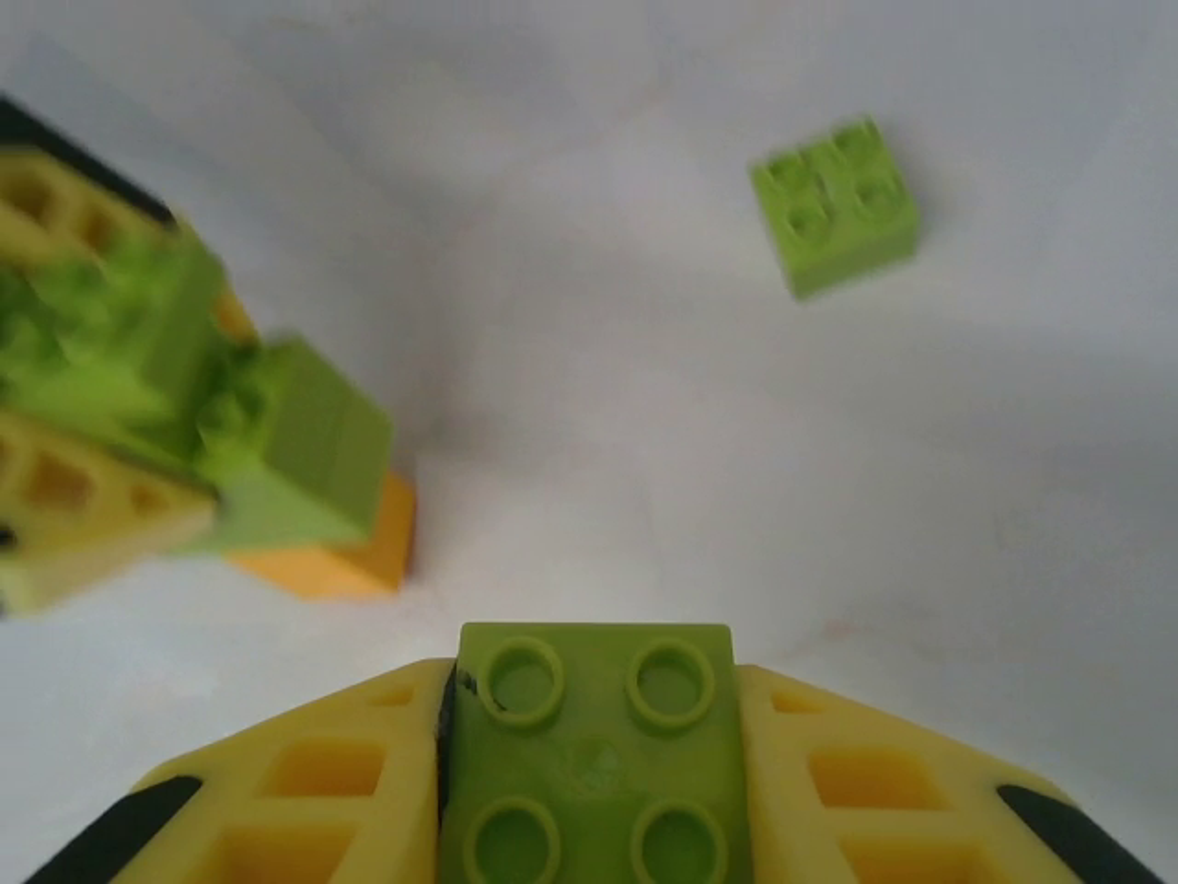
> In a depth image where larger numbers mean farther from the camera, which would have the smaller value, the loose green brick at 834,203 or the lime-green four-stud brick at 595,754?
the lime-green four-stud brick
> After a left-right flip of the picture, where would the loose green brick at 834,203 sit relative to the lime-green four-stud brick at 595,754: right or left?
left
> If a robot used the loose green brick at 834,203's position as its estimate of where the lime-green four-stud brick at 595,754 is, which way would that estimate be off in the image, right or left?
right
